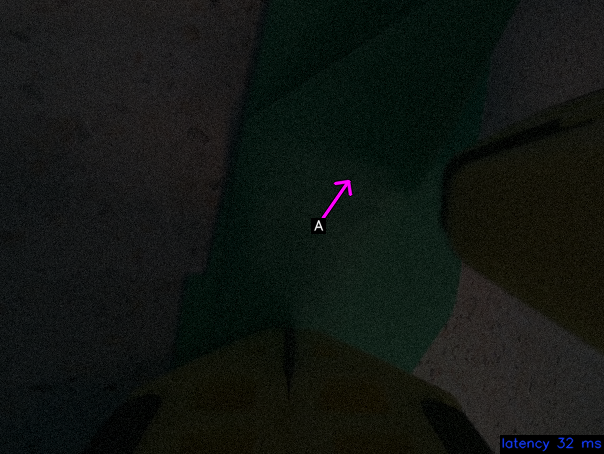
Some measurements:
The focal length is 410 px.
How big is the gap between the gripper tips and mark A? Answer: 41 mm.
